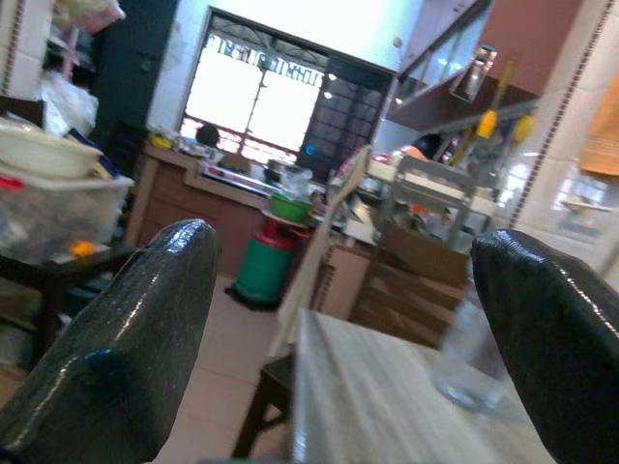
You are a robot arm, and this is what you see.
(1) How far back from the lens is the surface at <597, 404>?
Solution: about 6.2 cm
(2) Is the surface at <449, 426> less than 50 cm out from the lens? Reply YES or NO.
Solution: YES
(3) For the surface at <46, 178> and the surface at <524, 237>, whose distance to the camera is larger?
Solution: the surface at <46, 178>
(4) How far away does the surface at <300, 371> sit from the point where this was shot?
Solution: about 41.5 cm
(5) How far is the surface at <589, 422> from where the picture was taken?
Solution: about 6.6 cm
